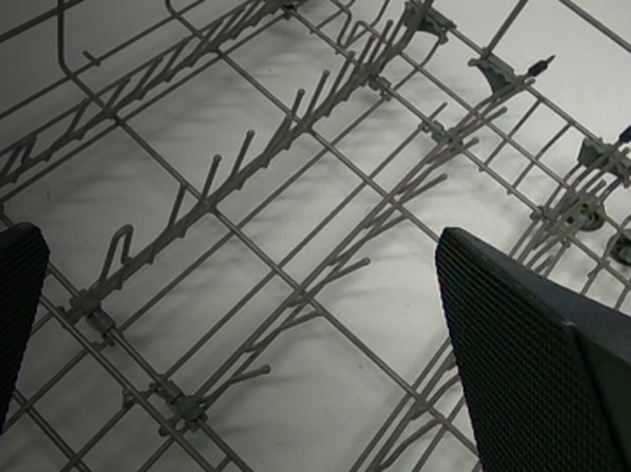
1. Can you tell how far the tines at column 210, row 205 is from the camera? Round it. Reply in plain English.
That's 48 cm.
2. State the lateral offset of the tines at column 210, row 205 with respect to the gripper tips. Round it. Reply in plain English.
3 cm to the left to line up with the tines at column 210, row 205.
